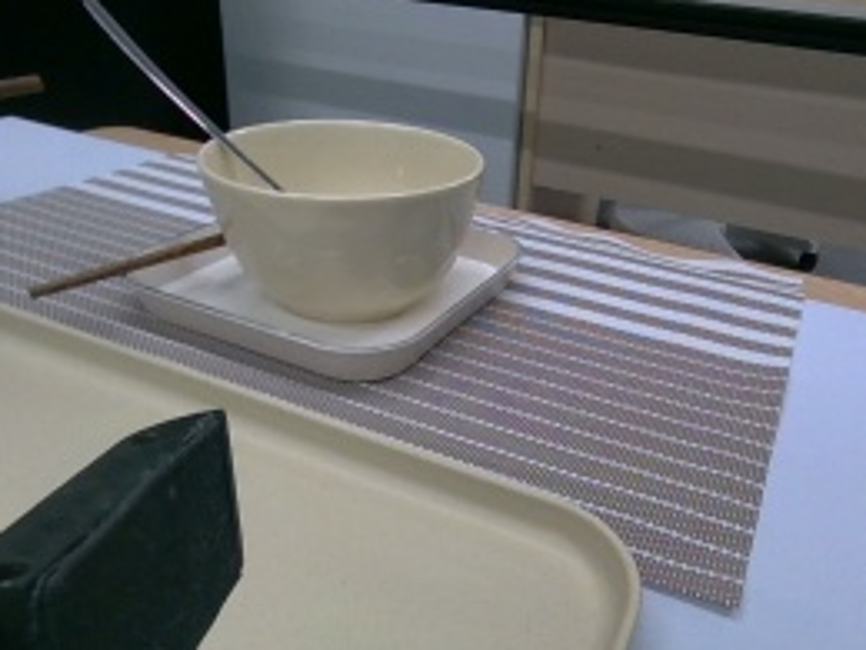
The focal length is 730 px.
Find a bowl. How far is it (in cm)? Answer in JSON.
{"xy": [344, 241], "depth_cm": 27.6}
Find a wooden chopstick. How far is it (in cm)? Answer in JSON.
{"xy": [44, 288], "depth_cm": 32.2}
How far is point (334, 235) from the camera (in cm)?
27.4
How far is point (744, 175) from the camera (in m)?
1.337
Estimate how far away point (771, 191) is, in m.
1.332
